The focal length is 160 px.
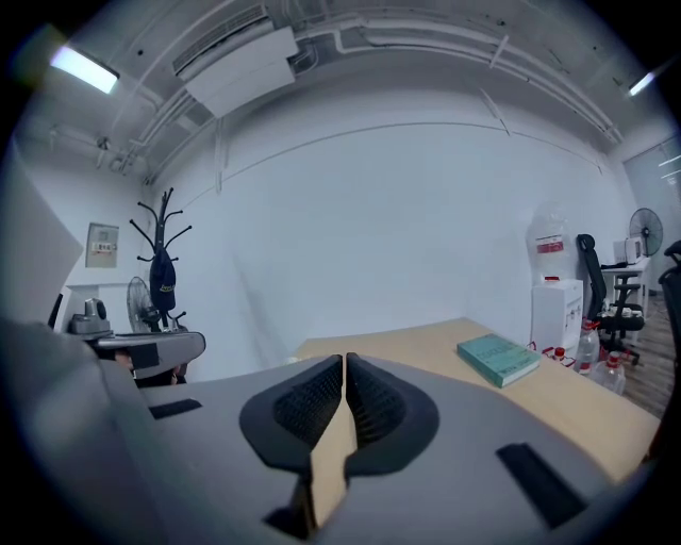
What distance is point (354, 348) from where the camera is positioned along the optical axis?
2.596 ft

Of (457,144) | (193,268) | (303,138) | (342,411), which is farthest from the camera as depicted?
(193,268)

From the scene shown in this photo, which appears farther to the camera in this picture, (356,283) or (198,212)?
(198,212)

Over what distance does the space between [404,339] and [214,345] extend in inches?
64.76

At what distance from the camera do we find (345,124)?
3.389ft

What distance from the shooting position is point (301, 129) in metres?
1.10

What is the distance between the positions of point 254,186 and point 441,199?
1416 mm

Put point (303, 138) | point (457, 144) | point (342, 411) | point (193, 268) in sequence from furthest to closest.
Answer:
point (193, 268) > point (303, 138) > point (457, 144) > point (342, 411)

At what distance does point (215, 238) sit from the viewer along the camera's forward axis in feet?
4.02

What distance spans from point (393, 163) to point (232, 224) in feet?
4.42

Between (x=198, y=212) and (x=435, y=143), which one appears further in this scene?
(x=198, y=212)

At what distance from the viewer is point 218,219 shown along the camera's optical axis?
1224mm

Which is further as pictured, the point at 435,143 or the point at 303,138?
the point at 303,138

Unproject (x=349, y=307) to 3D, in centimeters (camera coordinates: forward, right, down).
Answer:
(101.5, 3.8, 21.5)

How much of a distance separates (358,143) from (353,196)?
1.503ft

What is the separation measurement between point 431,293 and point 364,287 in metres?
0.42

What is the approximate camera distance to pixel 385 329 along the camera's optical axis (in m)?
0.97

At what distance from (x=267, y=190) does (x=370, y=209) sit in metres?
0.82

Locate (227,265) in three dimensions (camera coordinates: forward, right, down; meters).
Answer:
(1.194, -0.977, -0.064)

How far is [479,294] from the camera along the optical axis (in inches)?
34.39

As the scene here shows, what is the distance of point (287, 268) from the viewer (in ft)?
3.58

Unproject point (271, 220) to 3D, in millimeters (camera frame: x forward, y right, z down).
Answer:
(1119, -533, -389)

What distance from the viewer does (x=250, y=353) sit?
1150 mm
